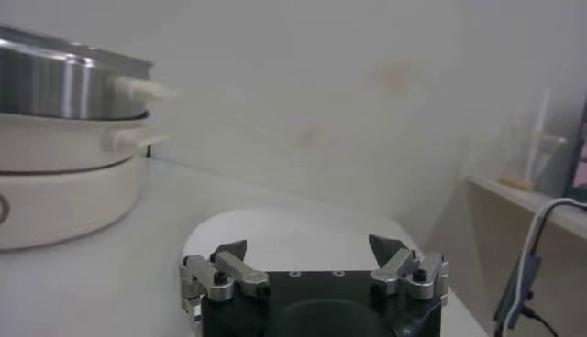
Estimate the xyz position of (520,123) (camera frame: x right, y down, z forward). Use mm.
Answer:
(533, -121, 710)

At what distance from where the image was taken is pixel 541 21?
65.4 centimetres

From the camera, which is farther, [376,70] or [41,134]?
[376,70]

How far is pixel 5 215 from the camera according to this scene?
0.294 m

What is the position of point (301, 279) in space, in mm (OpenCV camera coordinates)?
(3, 56, 160)

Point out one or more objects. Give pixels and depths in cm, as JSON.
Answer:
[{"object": "steamer", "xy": [64, 146], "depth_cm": 31.1}]

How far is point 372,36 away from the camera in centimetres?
65.3

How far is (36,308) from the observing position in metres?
0.263

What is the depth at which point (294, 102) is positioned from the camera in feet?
2.249

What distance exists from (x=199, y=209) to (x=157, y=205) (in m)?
0.068

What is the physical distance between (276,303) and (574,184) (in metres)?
0.772

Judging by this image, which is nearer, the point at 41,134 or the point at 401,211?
the point at 41,134

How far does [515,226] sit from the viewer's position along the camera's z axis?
2.525ft

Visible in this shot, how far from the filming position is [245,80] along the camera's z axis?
674mm

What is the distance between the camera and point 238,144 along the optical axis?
0.706 metres

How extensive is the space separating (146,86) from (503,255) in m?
0.902

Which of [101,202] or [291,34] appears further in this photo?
[291,34]

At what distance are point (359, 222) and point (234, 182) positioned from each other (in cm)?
29.5
